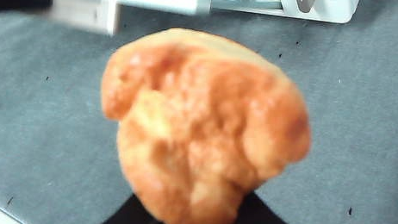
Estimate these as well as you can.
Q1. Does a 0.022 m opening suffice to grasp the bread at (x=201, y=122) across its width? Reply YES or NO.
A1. NO

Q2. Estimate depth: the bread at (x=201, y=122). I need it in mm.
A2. 80 mm

